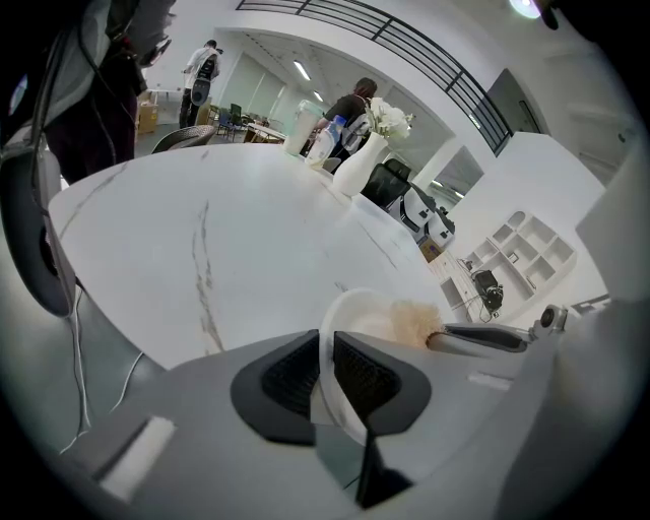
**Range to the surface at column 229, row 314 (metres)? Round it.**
Somewhere near 0.09 metres.

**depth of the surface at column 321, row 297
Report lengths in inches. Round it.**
Looks like 6 inches.

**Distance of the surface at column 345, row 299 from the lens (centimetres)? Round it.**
Estimated at 15 centimetres.

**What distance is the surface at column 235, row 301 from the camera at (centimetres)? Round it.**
The depth is 10 centimetres.

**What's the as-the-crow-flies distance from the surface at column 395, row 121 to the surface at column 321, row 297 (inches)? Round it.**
My estimate is 18 inches.

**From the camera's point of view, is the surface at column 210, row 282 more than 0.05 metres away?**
Yes

